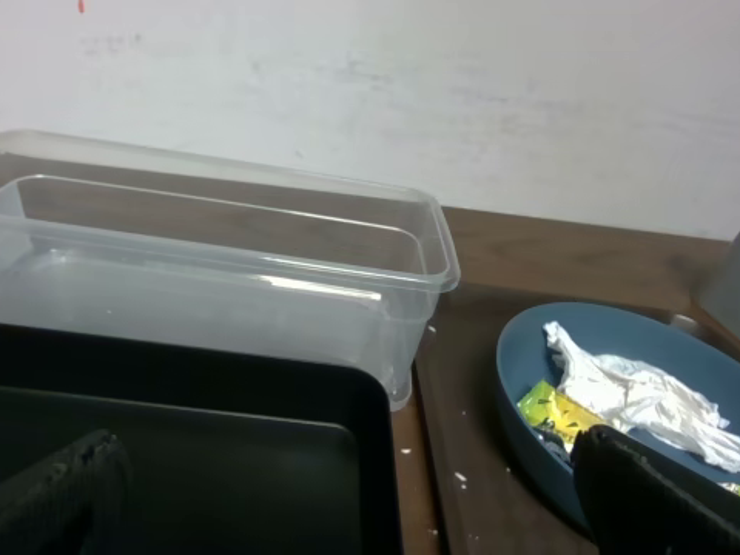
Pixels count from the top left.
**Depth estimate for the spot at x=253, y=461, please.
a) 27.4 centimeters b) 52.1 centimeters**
a)

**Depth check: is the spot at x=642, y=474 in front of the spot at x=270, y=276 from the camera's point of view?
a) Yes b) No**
a)

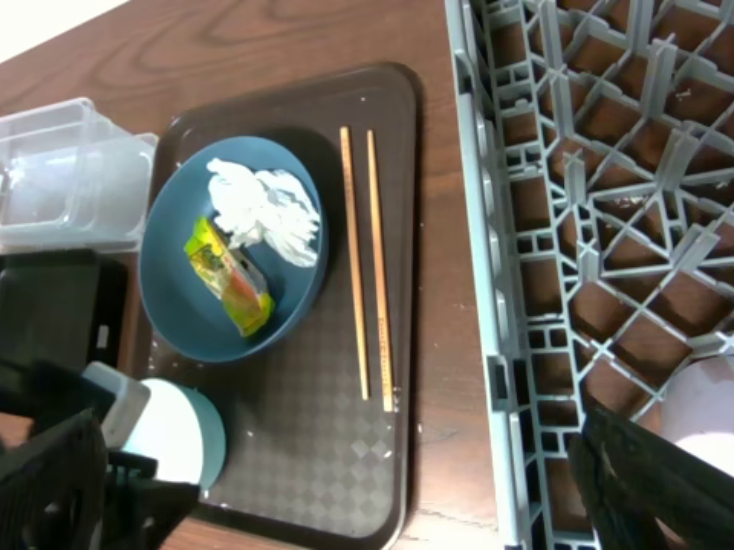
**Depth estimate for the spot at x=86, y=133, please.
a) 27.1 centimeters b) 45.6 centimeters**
b)

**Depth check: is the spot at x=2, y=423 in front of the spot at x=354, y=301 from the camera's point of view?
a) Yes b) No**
b)

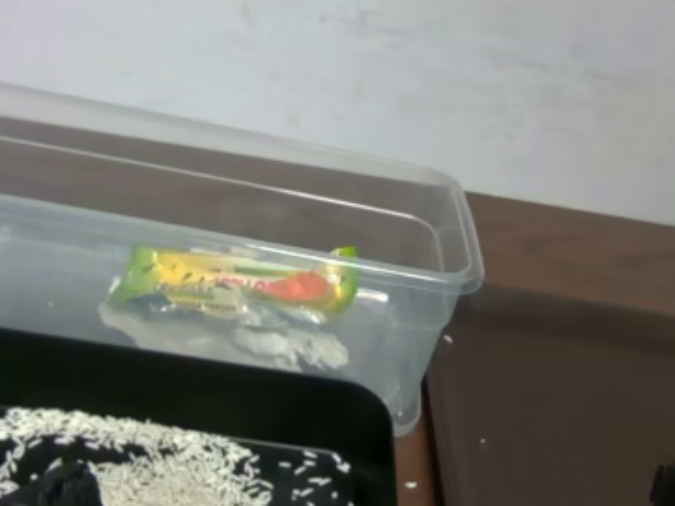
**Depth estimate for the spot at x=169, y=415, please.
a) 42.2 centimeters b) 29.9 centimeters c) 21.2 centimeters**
b)

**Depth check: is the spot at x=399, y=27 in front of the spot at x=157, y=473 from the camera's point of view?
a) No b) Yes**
a)

